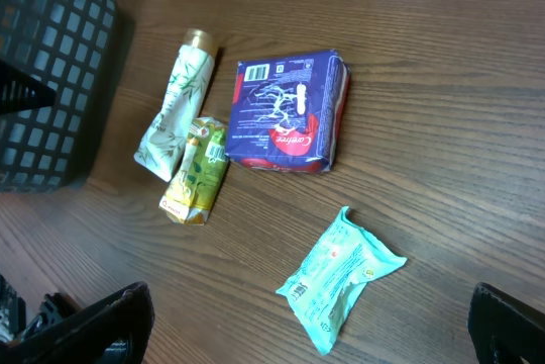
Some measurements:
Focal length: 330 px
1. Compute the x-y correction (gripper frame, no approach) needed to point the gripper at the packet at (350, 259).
right: 3.9 cm; down: 12.6 cm
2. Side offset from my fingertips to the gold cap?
left: 15.3 cm
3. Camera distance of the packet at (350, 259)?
31.1 cm
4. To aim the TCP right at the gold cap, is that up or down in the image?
up
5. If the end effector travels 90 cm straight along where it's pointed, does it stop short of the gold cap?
no
